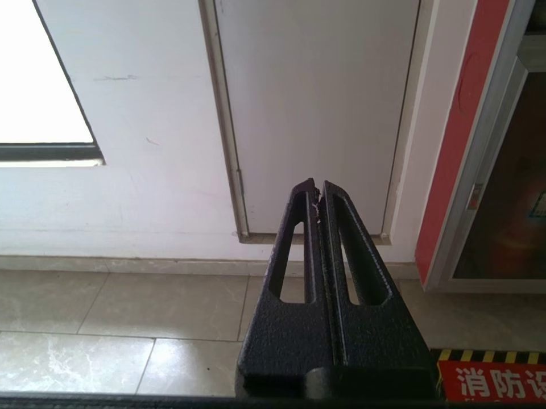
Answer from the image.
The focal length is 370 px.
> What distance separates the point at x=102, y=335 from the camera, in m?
1.378 meters
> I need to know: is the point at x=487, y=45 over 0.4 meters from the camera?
yes
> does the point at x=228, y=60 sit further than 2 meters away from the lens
no
